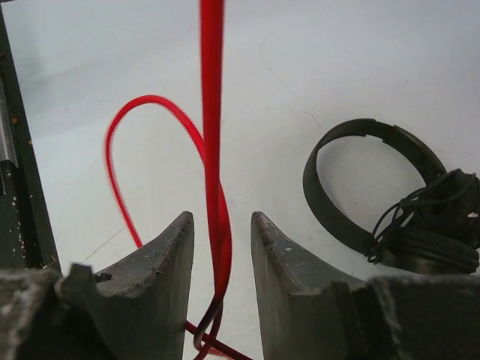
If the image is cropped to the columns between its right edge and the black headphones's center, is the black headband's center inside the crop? no
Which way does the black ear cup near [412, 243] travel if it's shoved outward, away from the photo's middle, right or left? right
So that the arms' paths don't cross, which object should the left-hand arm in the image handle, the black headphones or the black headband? the black headband
